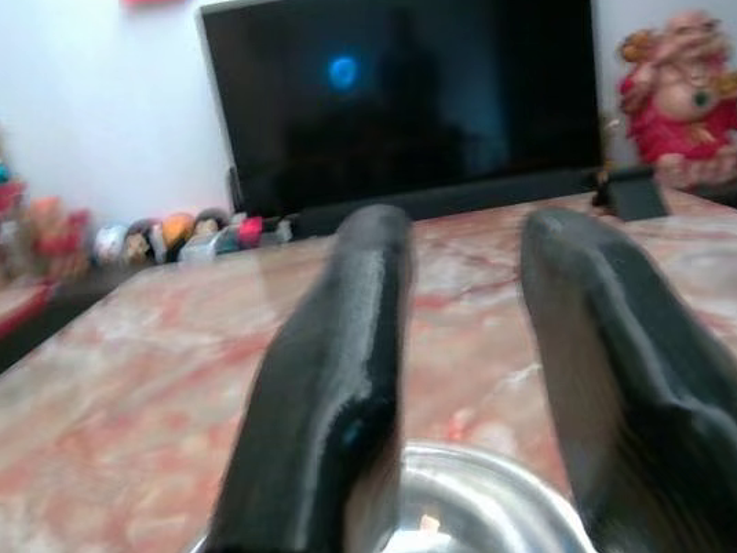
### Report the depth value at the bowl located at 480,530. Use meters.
0.238 meters

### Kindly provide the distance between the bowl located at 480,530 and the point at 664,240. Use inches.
19.9 inches

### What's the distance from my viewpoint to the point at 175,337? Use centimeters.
61.8 centimeters

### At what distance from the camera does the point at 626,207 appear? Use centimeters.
72.9 centimeters

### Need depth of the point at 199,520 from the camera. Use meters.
0.327 meters

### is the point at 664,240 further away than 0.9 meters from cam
Nope

